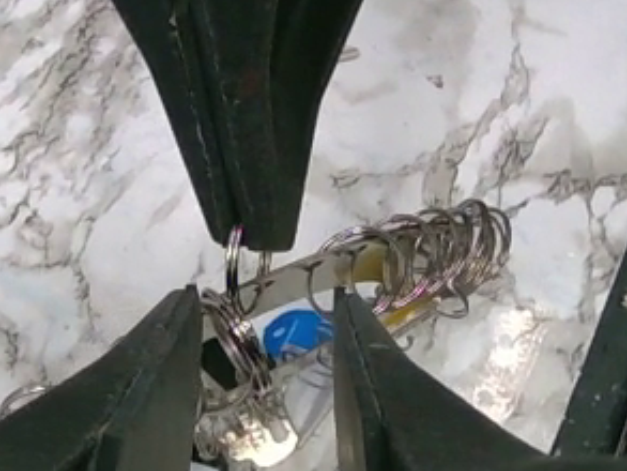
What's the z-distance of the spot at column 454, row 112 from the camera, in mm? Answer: 384 millimeters.
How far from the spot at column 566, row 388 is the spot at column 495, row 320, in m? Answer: Close to 0.039 meters.
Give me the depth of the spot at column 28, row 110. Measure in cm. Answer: Close to 35.7 centimeters.
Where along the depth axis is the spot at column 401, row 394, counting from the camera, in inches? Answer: Maybe 3.9 inches.
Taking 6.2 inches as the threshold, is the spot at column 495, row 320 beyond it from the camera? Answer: yes
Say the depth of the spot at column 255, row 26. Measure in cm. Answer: Roughly 12.0 centimeters from the viewpoint.
